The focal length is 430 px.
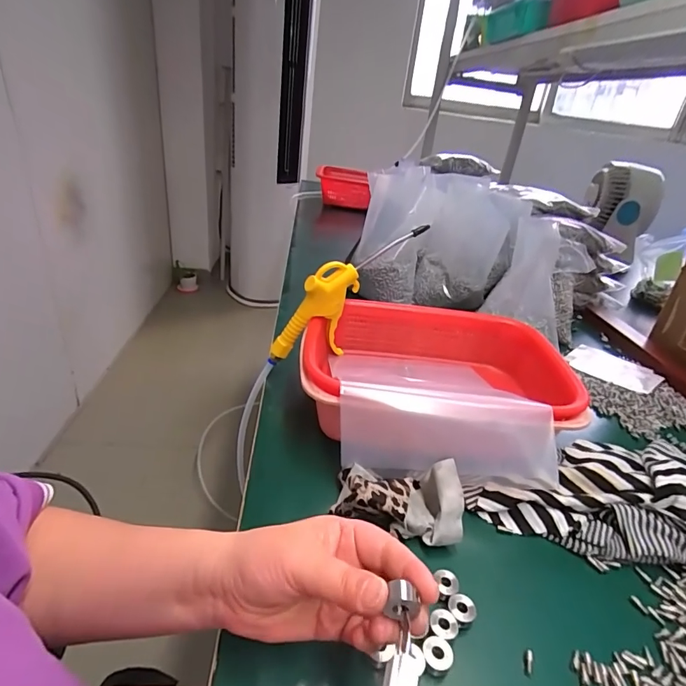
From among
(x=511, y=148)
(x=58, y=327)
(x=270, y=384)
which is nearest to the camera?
(x=270, y=384)

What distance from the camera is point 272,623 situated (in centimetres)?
25.0

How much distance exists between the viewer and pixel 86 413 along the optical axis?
1538 mm

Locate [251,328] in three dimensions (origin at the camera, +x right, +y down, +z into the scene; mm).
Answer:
(-468, -73, 2199)

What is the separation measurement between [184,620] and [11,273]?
4.862ft

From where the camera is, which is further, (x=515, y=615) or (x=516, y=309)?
(x=516, y=309)

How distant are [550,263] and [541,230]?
5.0 cm

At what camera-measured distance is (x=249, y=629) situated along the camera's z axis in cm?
25.0

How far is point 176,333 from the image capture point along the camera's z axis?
6.784ft

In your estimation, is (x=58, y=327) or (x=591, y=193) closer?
(x=591, y=193)

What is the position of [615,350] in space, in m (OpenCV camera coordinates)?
(0.462, 0.014, 0.733)

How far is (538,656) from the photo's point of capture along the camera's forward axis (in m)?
0.295

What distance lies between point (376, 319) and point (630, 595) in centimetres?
37.9

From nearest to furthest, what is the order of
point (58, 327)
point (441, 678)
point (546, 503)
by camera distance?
point (441, 678), point (546, 503), point (58, 327)

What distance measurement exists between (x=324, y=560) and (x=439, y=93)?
1.530m

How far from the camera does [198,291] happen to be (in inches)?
103.44

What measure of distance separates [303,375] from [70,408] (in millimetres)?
1438

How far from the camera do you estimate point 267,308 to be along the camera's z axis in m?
2.493

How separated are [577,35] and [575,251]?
1.134 feet

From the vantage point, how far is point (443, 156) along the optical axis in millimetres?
1359

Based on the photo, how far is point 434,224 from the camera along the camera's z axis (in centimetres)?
78.1

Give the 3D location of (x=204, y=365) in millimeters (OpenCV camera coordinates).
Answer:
(-593, 97, 1851)

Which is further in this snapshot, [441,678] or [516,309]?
[516,309]
